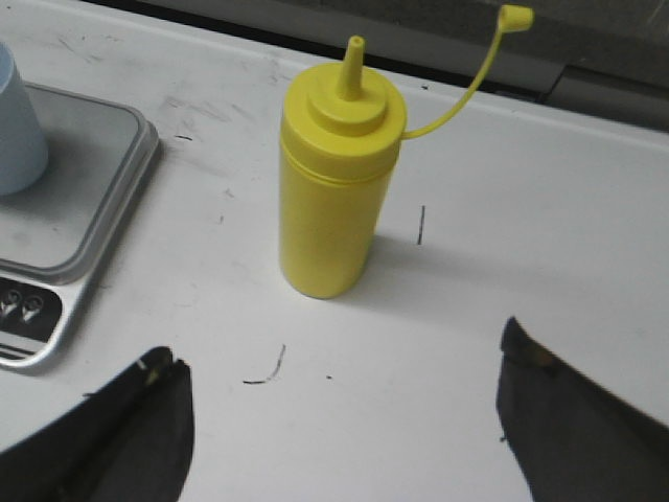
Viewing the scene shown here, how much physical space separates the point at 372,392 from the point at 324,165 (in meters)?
0.172

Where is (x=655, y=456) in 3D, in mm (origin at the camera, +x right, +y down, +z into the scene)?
(43, 29, 68)

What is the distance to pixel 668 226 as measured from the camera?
1.432 feet

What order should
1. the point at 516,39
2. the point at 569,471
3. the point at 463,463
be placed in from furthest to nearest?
the point at 516,39 > the point at 463,463 > the point at 569,471

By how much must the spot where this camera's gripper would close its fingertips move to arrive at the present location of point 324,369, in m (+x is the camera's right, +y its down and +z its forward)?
(-0.008, 0.056, 0.230)

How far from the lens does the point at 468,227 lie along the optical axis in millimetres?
417

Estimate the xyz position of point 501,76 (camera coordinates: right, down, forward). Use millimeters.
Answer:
(161, -153, 490)

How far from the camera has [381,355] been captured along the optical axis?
356 millimetres

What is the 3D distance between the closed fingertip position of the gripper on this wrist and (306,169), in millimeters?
150

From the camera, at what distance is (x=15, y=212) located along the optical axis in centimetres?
34.0

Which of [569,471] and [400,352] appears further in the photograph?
[400,352]

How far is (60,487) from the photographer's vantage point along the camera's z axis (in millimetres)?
66

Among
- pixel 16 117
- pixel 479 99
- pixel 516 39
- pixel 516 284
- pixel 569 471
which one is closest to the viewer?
pixel 569 471

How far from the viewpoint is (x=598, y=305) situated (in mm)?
392

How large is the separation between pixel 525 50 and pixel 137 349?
387 millimetres

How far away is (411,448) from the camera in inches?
12.86

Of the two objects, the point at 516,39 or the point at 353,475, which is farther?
the point at 516,39

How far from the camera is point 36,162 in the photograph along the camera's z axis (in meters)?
0.341

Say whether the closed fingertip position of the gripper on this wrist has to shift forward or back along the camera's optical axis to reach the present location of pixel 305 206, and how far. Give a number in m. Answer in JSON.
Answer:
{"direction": "forward", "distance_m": 0.159}

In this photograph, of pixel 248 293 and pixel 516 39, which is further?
pixel 516 39

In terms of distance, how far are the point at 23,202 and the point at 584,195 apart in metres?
0.434

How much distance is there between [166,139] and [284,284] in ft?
0.540

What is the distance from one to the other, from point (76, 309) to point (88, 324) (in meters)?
0.014

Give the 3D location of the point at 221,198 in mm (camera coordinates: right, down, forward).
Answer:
(-87, -32, 407)

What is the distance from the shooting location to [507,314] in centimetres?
38.1

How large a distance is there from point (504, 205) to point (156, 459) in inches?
15.13

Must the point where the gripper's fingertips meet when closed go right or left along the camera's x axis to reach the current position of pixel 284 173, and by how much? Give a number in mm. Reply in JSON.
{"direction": "left", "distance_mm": 27}
